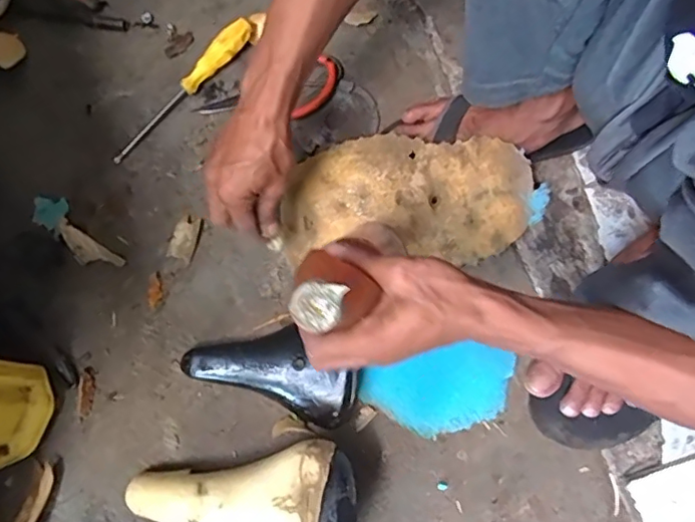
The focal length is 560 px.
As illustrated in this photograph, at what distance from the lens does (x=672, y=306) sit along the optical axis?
0.352 meters

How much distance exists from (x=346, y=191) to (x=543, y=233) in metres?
0.224

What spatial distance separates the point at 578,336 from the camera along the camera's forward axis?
38.1cm

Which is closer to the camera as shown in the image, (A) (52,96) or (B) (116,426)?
(B) (116,426)

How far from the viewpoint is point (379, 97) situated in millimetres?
671

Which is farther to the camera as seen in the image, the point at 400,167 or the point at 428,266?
the point at 400,167

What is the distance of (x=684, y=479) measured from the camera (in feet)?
1.849

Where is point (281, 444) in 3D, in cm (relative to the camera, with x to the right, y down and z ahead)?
(-6.9, 19.1, 57.9)

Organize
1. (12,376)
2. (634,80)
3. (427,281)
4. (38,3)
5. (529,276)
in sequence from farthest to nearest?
(38,3), (529,276), (12,376), (634,80), (427,281)

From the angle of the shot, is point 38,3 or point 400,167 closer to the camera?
point 400,167

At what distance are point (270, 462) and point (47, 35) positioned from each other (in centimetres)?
56.8

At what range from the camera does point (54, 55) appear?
2.221 ft

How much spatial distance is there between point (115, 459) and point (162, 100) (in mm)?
407

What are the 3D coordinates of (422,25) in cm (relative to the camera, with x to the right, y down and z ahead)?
(9.2, -28.7, 69.5)

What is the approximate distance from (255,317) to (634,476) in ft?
1.386

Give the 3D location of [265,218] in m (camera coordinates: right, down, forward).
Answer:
(-0.082, -0.042, 0.559)

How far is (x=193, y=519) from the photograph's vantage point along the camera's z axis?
52.2 cm

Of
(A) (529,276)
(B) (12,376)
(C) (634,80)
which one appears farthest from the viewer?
(A) (529,276)

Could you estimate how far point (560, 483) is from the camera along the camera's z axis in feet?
1.881

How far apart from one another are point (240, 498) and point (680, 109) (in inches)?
18.85

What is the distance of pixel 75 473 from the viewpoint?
22.70 inches

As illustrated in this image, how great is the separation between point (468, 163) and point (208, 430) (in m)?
0.392

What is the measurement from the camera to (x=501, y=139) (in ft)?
1.918
